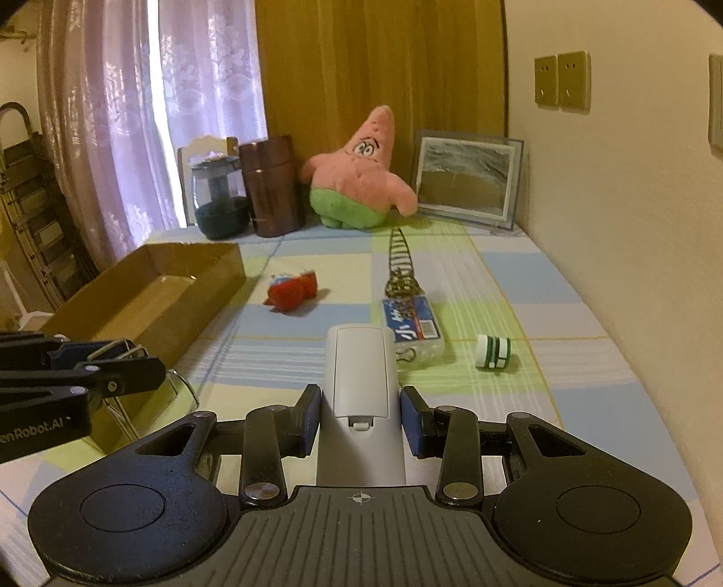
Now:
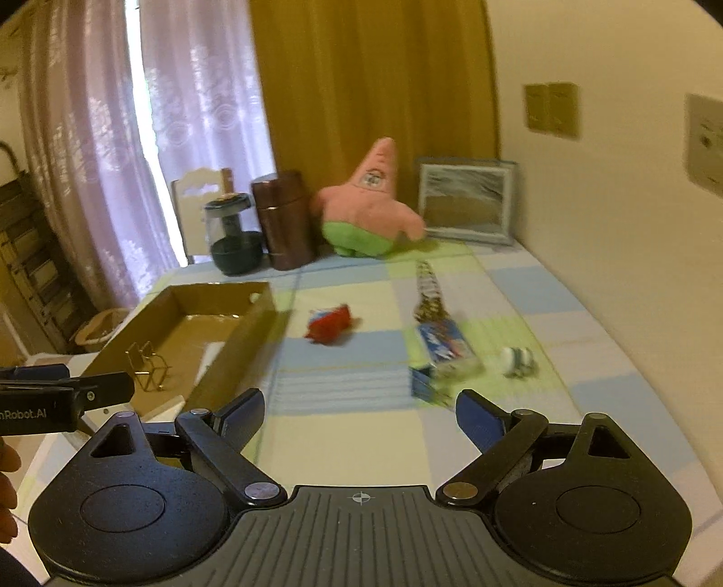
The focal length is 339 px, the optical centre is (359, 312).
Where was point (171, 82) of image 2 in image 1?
[186, 50]
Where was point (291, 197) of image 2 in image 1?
[277, 161]
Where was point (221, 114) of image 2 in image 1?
[234, 84]
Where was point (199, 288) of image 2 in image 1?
[172, 247]
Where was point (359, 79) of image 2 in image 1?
[361, 46]
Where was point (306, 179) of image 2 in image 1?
[296, 145]
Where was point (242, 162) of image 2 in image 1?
[252, 133]
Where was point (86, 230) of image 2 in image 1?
[93, 193]
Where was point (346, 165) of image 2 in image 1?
[341, 133]
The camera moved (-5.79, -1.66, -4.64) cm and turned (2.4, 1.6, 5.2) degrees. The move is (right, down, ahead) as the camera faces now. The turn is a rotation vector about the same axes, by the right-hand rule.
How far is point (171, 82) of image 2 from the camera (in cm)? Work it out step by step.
Same point in image 1: (186, 50)
Lens distortion: too large to triangulate
Estimated depth ≈ 115.1 cm
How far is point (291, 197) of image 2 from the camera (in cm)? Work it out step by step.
Same point in image 1: (277, 161)
Lens distortion: too large to triangulate
Estimated depth ≈ 62.4 cm
